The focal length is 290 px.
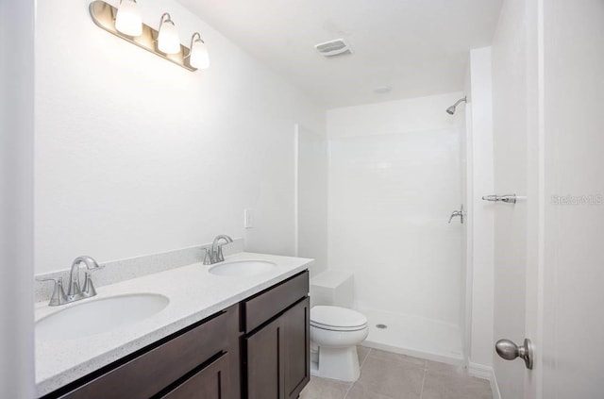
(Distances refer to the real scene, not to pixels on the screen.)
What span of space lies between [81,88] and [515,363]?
226 centimetres

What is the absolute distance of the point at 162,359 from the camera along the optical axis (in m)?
0.86

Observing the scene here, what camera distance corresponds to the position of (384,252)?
321 cm

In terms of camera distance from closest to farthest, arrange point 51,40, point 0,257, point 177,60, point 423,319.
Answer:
point 0,257 → point 51,40 → point 177,60 → point 423,319

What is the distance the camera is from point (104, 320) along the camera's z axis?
1091mm

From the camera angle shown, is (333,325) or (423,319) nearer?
(333,325)

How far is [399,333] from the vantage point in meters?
2.73

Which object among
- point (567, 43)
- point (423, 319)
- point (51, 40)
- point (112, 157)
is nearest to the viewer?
point (567, 43)

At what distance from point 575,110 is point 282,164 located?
2147 mm

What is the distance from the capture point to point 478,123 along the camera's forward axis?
2.06 meters

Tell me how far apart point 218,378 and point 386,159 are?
8.85 feet

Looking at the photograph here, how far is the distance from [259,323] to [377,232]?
7.29ft

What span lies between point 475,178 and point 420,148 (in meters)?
1.03

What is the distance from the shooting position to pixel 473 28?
1812 mm

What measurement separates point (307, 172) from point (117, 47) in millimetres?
1911

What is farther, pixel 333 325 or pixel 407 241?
pixel 407 241

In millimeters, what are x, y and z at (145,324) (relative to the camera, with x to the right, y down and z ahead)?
(-462, 368, 856)

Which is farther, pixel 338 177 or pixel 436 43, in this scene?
pixel 338 177

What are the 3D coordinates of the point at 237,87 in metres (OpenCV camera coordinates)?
(-0.45, -0.78, 2.02)

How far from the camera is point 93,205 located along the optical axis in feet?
3.97

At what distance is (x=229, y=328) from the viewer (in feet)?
3.71

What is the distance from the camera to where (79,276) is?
1.12 metres

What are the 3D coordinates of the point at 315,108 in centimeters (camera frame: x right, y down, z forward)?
(15, -100, 319)
